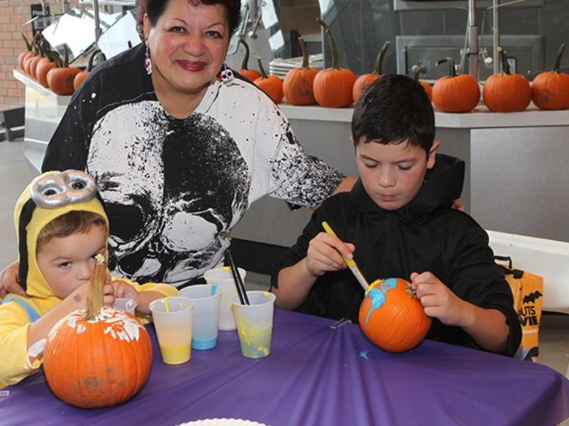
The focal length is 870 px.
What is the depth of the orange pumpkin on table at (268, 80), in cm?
452.0
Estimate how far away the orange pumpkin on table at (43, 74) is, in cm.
607.8
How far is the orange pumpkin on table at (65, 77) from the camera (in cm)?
571.1
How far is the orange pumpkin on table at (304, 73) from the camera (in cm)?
436.3
